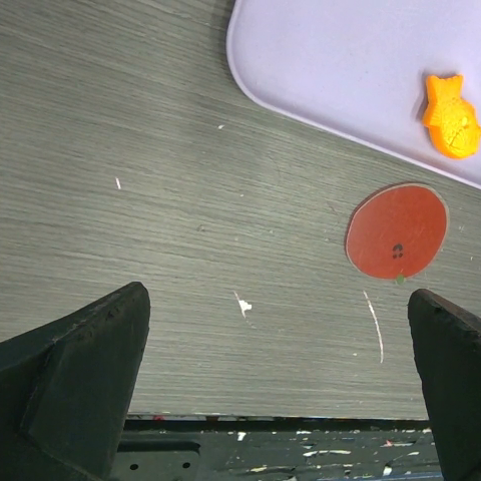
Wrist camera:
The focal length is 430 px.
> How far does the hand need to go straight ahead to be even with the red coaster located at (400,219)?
0.142 metres
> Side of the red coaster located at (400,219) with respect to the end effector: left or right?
right
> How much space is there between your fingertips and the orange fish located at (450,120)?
0.205 metres
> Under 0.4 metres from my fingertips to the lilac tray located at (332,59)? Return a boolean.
true
